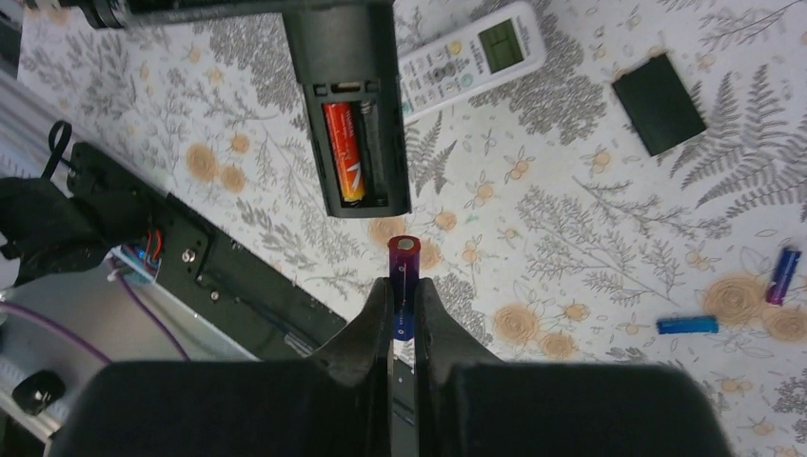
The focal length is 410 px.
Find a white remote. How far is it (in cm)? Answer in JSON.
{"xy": [485, 54], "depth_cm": 30.3}
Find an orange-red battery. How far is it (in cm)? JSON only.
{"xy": [337, 109], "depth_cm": 15.7}
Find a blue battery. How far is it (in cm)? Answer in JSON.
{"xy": [701, 324], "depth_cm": 32.7}
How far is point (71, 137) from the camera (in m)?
0.478
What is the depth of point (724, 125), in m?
0.289
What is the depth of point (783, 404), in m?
0.333
